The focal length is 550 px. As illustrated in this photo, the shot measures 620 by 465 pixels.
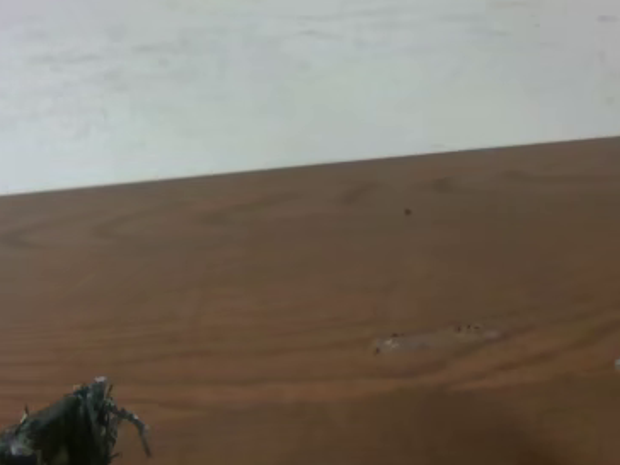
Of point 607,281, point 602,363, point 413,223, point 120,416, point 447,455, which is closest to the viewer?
point 447,455

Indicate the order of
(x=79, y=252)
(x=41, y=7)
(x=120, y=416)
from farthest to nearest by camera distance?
(x=41, y=7) > (x=79, y=252) > (x=120, y=416)

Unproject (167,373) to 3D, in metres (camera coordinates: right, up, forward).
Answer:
(-0.088, -0.089, 0.359)

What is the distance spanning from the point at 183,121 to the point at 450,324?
1.202ft

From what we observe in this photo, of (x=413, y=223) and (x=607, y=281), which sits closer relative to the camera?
(x=607, y=281)

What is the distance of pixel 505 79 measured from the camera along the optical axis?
544 millimetres

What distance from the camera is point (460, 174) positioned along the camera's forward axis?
54.4 centimetres

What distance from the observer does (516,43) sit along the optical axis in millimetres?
526

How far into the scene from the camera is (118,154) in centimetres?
61.3

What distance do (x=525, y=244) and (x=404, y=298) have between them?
0.117 meters

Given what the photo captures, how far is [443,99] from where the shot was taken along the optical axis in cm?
55.9

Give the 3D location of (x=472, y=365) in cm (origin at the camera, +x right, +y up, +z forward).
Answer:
(9.9, -8.0, 32.4)

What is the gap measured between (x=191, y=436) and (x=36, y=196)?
0.419 metres

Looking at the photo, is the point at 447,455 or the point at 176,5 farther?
the point at 176,5

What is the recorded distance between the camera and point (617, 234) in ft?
1.376

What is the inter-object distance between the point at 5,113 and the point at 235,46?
0.250 m

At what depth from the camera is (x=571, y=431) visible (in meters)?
0.273

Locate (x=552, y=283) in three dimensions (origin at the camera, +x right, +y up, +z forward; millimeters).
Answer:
(174, -37, 378)

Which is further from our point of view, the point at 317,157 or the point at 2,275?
the point at 317,157

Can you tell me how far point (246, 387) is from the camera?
339mm

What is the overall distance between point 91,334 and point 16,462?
1.153ft

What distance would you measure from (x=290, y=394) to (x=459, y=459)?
0.105m

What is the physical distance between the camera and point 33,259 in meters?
0.510
